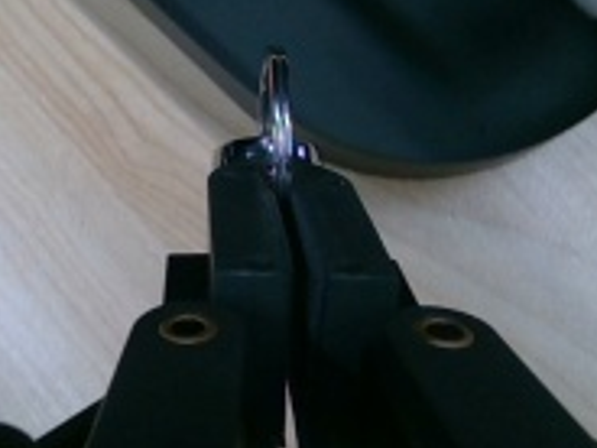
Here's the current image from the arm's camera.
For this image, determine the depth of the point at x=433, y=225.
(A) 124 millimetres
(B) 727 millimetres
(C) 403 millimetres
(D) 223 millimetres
D
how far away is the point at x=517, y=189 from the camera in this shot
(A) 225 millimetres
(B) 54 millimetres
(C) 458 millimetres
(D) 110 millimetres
A
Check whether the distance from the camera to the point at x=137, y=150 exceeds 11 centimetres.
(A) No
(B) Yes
B
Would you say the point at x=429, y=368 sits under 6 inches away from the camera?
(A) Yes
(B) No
A
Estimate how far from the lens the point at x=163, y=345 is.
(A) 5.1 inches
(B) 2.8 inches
B
